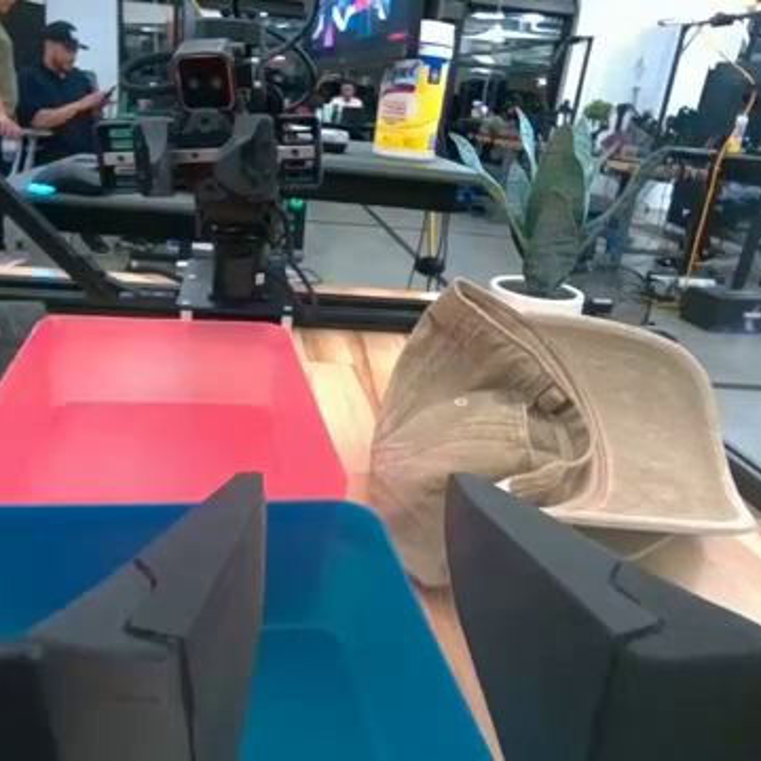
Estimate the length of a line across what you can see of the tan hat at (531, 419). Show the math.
Actual size ≈ 21.7 cm
Endpoints: (373, 446), (711, 389)
Apparent size = √((711 − 373)² + (446 − 389)²) = 343 px
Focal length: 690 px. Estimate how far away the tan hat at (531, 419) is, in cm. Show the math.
Distance from the camera = focal length × actual size ÷ apparent size = 690 × 21.7 ÷ 343 = 43.7 cm
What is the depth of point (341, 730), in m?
0.303
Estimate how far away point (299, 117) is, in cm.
54.7
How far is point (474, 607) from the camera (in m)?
0.092
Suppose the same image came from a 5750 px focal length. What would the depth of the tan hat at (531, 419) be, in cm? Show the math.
Distance from the camera = focal length × actual size ÷ apparent size = 5750 × 21.7 ÷ 343 = 363.8 cm
